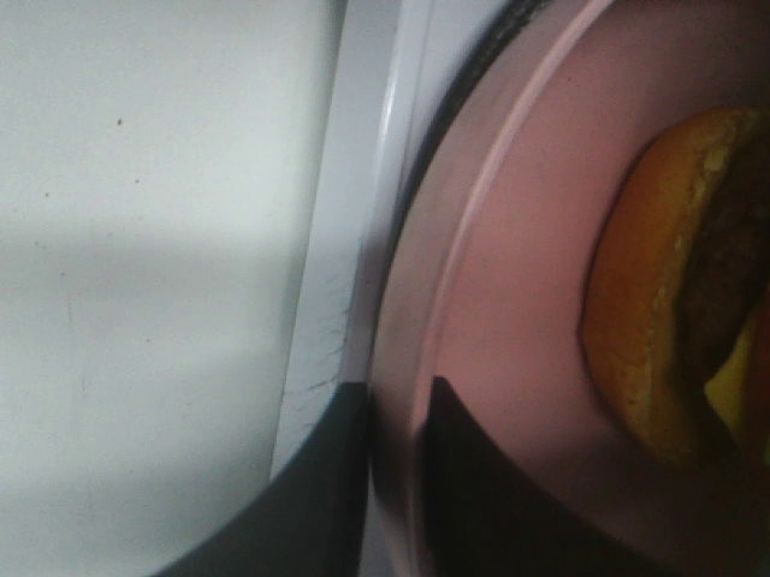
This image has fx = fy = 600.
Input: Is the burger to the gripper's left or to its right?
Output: right
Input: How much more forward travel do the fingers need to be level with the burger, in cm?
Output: approx. 4.8 centimetres
